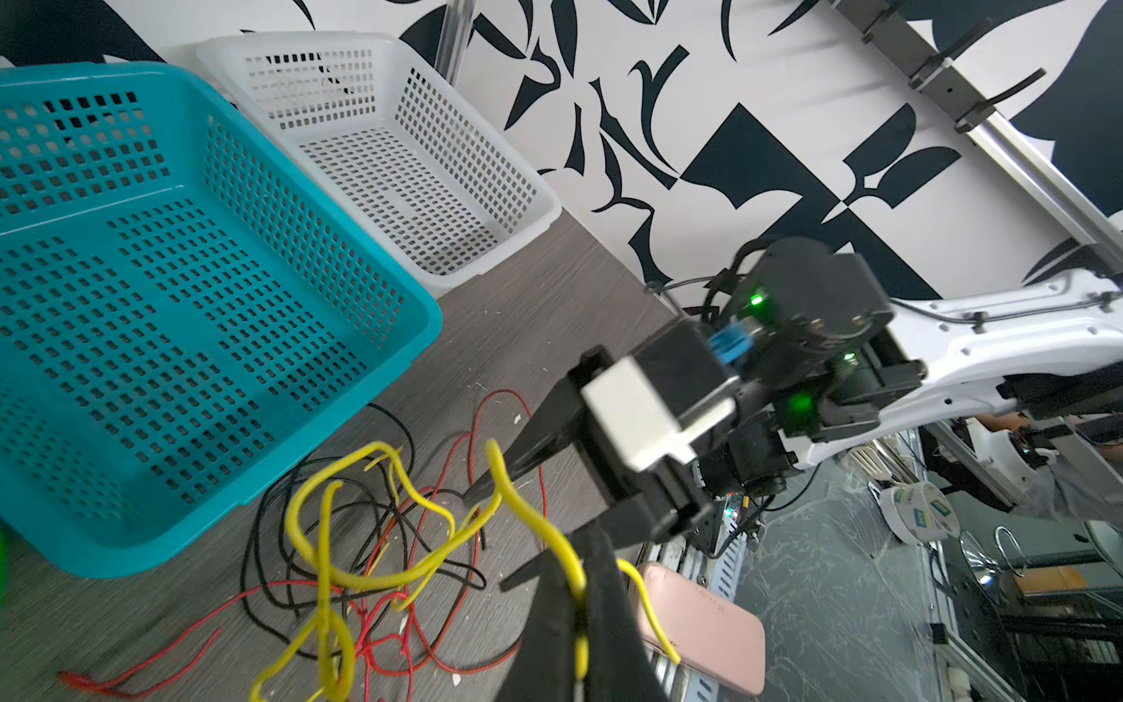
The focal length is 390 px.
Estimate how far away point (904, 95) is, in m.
0.50
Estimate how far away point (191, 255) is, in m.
0.39
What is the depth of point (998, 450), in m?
1.17
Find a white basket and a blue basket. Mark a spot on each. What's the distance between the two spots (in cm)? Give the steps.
White basket: pixel (348, 100), depth ≈ 55.0 cm
Blue basket: pixel (212, 317), depth ≈ 36.9 cm
Difference across the image ≈ 29.5 cm
Depth difference = 55.0 - 36.9 = 18.1 cm
Total distance = √(difference across the image² + depth difference²) = √(29.5² + 18.1²) = 34.6 cm
